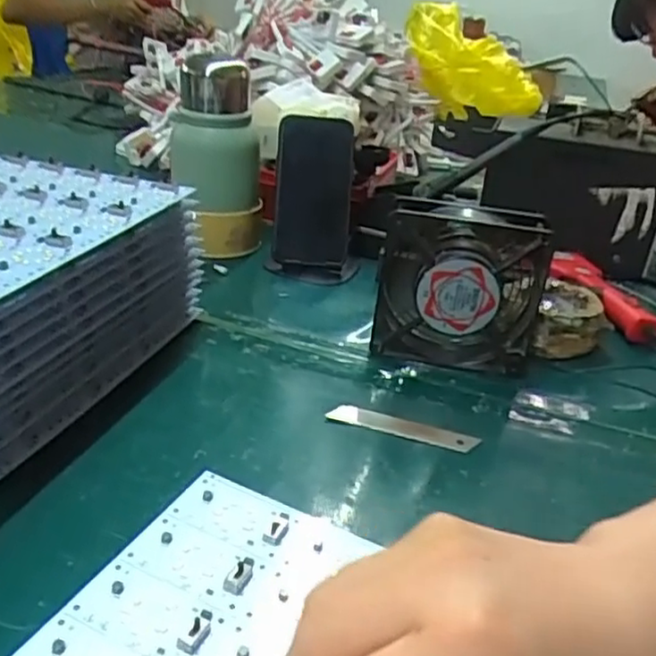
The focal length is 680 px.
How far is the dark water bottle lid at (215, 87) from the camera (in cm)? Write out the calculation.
Edge pixels: (179, 83), (250, 83)
True size ≈ 6.7 cm
Size in pixels = 250 − 179 = 71 px
Depth = focal length × true size ÷ size in pixels = 680 × 6.7 ÷ 71 = 64.2 cm
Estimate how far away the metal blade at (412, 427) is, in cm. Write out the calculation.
Edge pixels: (331, 410), (475, 447)
True size ≈ 10.0 cm
Size in pixels = √((475 − 331)² + (447 − 410)²) = 149 px
Depth = focal length × true size ÷ size in pixels = 680 × 10.0 ÷ 149 = 45.6 cm
